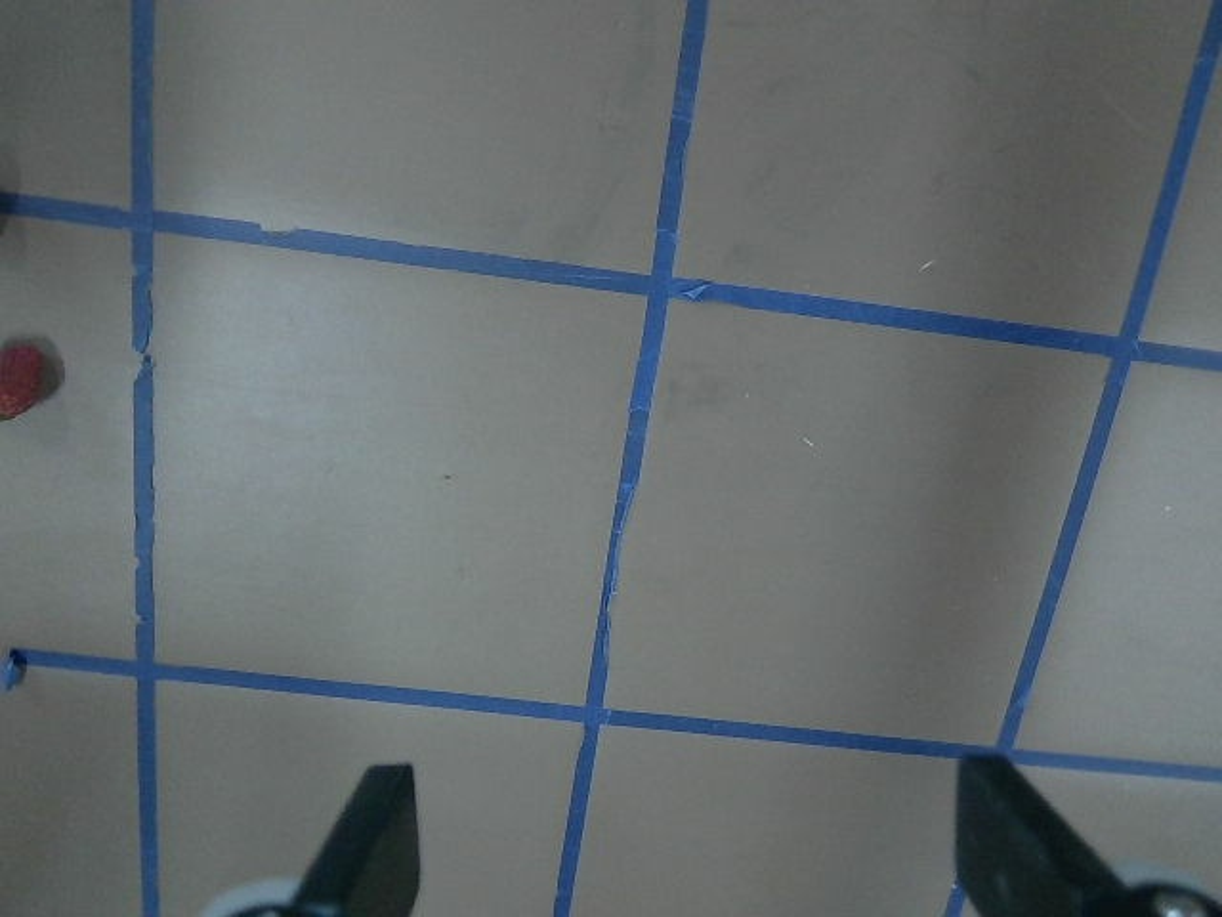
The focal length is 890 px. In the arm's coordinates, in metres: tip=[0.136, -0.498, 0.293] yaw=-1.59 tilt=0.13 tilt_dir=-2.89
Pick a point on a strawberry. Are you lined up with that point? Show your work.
Strawberry: pixel (20, 362)
Going straight down, the gripper lands at: (621, 445)
Error right in the picture ≈ -0.280 m
Error up in the picture ≈ 0.053 m
Picture right, in the arm's axes = (cos(yaw), sin(yaw)) = (cos(-1.59), sin(-1.59)) = (-0.019, -1.000)
Picture up, in the arm's axes = (-sin(yaw), cos(yaw)) = (1.000, -0.019)
Move = error right × picture right + error up × picture up = -0.280 × (-0.019, -1.000) + 0.053 × (1.000, -0.019) = (0.058, 0.279) m
Target = tip + move = (0.136, -0.498) + (0.058, 0.279) = (0.194, -0.219) m
Distance to move = √(0.058² + 0.279²) = 0.285 m
Lined up (within 0.02 m)? 0.285 ≥ 0.02, so no
